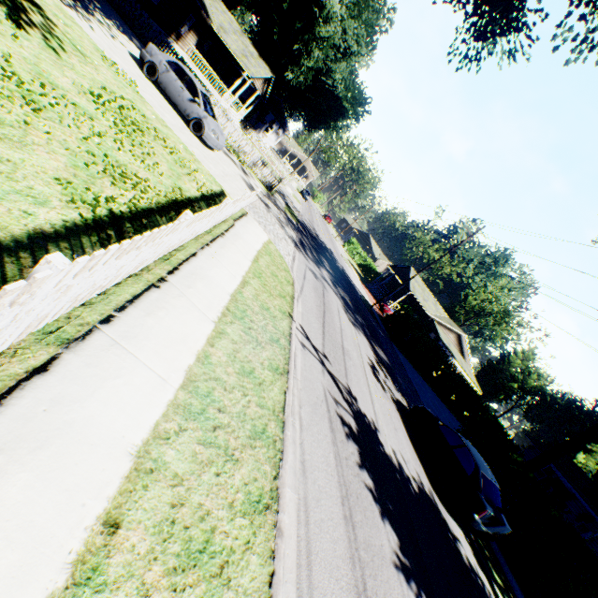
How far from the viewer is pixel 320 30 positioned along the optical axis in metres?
28.1

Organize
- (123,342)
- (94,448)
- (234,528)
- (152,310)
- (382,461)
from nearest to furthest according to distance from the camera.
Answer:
(94,448), (234,528), (123,342), (152,310), (382,461)

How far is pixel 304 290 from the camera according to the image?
12.5 m

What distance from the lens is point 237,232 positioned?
9.75m

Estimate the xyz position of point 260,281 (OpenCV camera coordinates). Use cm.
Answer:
(-111, -52, 863)

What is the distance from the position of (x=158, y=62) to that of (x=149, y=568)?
17.5m

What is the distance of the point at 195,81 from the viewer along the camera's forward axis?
13636mm

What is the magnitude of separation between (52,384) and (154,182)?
5.97 meters

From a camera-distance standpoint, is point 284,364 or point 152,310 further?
point 284,364

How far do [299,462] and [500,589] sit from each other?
29.4 ft

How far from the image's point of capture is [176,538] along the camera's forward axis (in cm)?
267

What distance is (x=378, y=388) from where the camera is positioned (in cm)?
1229

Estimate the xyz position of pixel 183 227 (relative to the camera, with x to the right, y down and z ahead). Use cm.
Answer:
(-174, -107, 451)

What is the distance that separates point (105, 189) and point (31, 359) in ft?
12.8

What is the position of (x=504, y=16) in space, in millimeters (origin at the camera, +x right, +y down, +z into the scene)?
(8482, -11654, 12338)

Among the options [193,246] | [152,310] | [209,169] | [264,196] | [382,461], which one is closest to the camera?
[152,310]

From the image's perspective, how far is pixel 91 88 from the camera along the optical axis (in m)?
7.64

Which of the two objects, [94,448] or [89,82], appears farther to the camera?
[89,82]

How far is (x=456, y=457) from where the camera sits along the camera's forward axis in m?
10.7

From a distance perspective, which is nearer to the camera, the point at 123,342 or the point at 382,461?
the point at 123,342

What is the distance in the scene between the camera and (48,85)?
6.04m

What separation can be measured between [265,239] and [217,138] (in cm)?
621

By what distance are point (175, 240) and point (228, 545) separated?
4194 mm
